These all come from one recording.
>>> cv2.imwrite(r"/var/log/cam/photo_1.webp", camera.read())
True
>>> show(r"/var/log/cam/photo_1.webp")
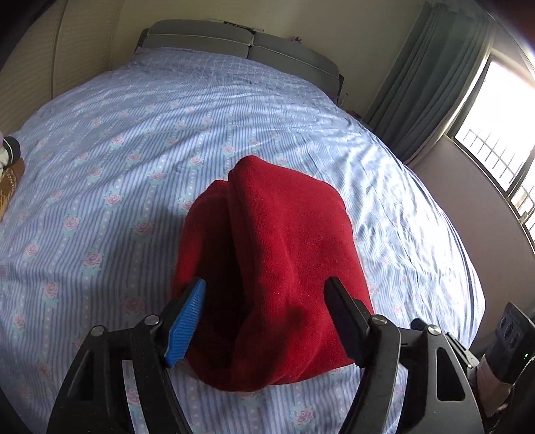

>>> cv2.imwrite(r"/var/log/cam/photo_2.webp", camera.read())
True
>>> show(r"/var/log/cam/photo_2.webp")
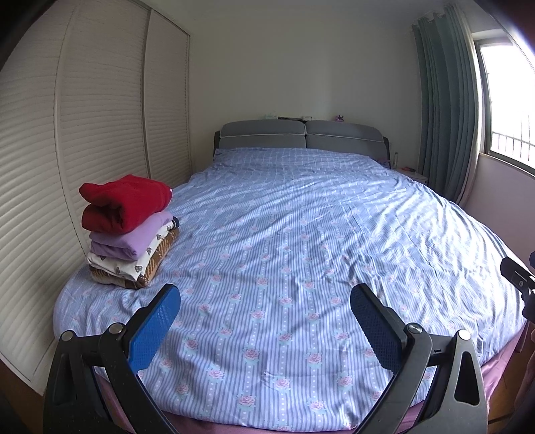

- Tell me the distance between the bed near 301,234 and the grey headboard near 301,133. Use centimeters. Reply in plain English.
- That's roughly 168.7 centimeters.
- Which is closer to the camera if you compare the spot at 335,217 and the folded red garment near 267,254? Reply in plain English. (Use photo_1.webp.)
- It's the folded red garment near 267,254.
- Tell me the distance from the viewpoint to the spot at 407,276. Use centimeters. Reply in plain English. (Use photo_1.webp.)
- About 31.6 centimeters from the camera.
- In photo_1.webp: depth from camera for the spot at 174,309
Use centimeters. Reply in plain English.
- I'd say 7.6 centimeters.
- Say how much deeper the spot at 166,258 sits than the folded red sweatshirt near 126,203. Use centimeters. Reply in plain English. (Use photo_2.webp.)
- The spot at 166,258 is farther by 17.3 centimeters.
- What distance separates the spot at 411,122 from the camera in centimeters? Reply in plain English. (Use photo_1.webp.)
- Roughly 139.8 centimeters from the viewpoint.
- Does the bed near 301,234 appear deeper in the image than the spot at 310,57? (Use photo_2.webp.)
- no
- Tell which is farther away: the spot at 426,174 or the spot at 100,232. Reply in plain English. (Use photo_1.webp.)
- My answer is the spot at 426,174.
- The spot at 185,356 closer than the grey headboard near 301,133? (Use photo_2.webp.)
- yes
